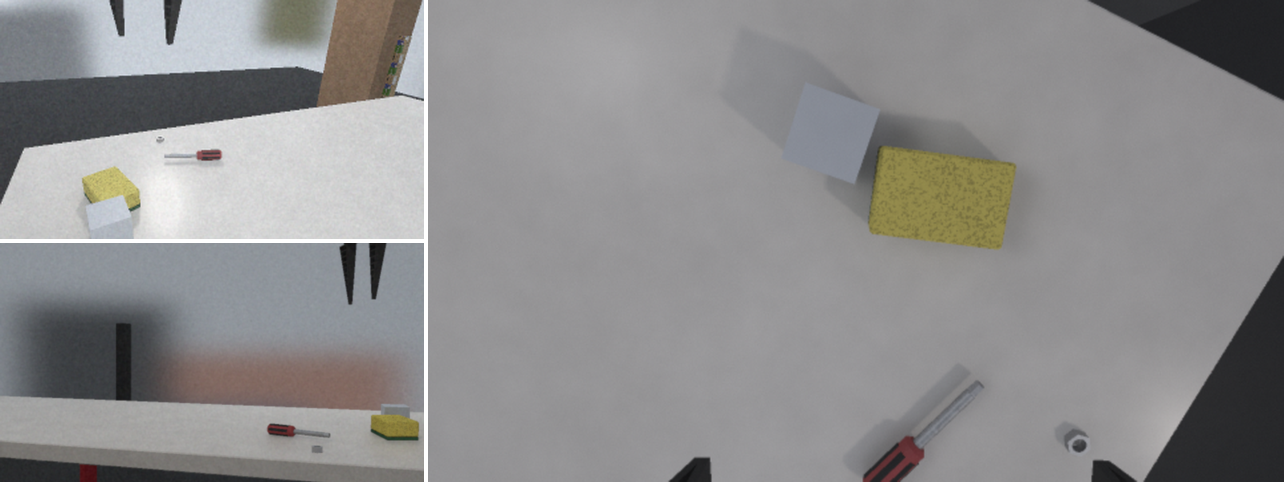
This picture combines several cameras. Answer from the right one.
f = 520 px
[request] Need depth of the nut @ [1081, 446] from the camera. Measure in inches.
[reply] 15.5 in.
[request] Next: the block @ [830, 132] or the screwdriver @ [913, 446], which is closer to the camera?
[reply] Pretty sure it's the block.
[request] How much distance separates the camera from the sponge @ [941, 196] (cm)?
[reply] About 32.9 cm.
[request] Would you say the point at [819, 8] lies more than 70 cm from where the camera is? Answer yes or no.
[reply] No
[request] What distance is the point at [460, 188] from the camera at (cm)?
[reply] Somewhere near 35.9 cm.
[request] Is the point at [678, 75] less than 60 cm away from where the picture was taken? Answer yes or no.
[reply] Yes
